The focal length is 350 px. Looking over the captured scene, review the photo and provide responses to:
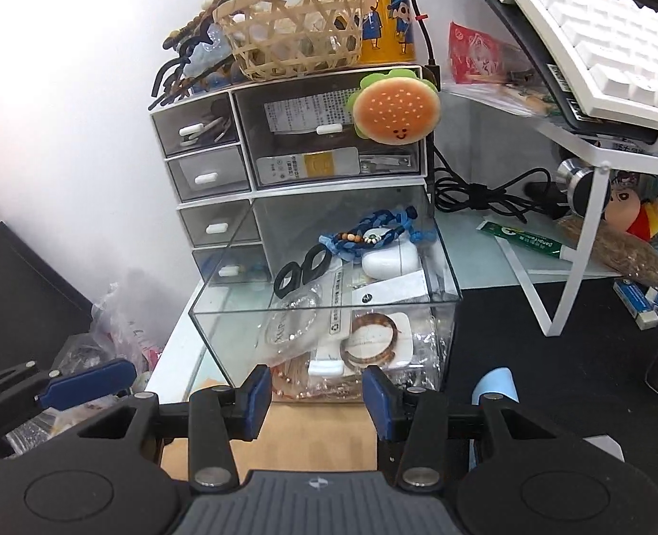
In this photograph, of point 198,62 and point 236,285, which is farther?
point 236,285

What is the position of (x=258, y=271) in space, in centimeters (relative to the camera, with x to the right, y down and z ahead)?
(-6.7, 0.4, 33.0)

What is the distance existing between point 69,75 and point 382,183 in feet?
1.553

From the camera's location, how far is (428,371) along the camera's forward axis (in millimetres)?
193

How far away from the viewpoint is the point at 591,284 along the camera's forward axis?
0.264 metres

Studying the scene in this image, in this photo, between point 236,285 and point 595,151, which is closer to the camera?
point 595,151

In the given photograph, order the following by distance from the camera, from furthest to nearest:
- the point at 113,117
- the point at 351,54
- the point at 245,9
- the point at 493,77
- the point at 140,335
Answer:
1. the point at 140,335
2. the point at 113,117
3. the point at 493,77
4. the point at 351,54
5. the point at 245,9

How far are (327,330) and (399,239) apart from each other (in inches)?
4.70

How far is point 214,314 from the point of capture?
173 millimetres

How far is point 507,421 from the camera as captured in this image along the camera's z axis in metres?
0.076

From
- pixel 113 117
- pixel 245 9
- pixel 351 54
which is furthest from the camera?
pixel 113 117

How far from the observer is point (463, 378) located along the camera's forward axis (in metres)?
0.217

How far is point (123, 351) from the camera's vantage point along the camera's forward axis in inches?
17.70

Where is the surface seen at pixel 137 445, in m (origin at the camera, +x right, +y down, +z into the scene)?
(-0.040, 0.036, 0.059)

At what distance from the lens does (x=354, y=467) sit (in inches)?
7.02

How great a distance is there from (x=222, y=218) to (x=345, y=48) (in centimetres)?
17.6

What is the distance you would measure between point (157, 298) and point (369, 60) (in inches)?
20.33

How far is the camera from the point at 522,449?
0.060 m

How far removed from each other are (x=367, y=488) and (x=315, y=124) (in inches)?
9.97

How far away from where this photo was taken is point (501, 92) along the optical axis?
0.250 meters

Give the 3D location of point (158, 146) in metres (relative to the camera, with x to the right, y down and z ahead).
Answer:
(-0.144, -0.105, 0.264)

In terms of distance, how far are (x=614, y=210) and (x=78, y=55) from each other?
702 mm

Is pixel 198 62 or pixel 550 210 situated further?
pixel 550 210
